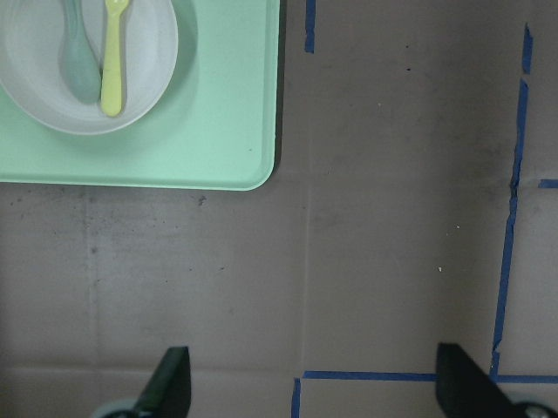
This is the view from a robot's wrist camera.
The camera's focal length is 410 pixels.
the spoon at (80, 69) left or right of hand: left
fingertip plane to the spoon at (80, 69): 285 mm
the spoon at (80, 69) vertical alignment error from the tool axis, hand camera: up 179 mm
